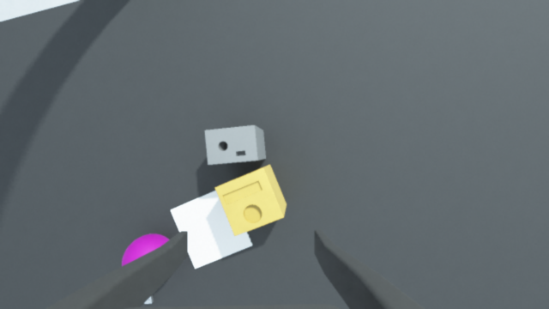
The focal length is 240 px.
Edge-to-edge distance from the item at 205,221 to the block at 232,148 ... 4cm
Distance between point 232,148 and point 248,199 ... 6cm
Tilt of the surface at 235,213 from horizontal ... 0 degrees
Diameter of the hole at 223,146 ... 1cm
